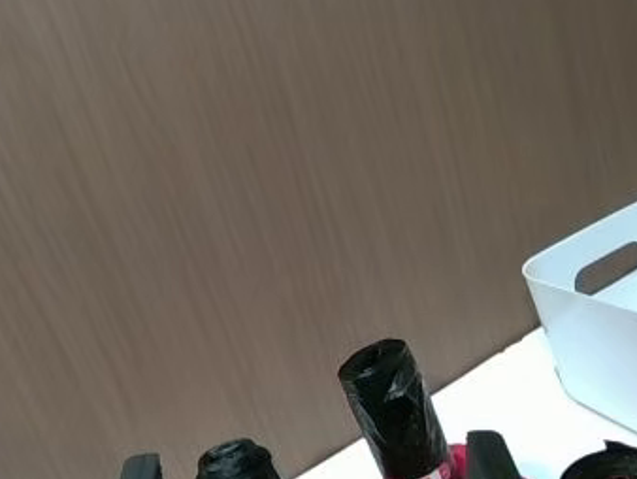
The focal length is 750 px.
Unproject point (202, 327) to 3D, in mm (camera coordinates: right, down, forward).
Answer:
(-88, 66, 561)

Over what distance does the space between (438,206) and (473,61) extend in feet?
0.42

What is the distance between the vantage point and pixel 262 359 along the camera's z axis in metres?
0.59

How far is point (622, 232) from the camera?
2.066 feet

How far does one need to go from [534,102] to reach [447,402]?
28.0cm

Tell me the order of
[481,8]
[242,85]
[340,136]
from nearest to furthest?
[242,85]
[340,136]
[481,8]

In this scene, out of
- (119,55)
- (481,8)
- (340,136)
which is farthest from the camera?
(481,8)

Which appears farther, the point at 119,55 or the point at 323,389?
the point at 323,389

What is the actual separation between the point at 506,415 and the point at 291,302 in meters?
0.20

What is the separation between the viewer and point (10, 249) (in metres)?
0.49

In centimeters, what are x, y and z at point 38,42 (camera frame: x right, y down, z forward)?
(-18.4, -13.0, 47.7)

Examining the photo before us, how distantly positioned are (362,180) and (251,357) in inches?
6.62

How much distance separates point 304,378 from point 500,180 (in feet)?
0.82

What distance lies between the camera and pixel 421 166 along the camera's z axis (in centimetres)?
63.4

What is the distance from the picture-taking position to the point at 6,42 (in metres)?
0.47

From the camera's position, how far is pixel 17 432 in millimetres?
505

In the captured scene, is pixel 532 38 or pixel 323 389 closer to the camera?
pixel 323 389

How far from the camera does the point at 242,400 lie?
0.58 meters

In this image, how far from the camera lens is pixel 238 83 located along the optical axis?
547mm

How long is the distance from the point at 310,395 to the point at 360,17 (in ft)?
1.01

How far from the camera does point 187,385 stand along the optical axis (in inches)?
22.09

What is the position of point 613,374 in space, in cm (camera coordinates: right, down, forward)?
(20.7, 9.5, 53.3)

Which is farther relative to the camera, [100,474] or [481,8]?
[481,8]
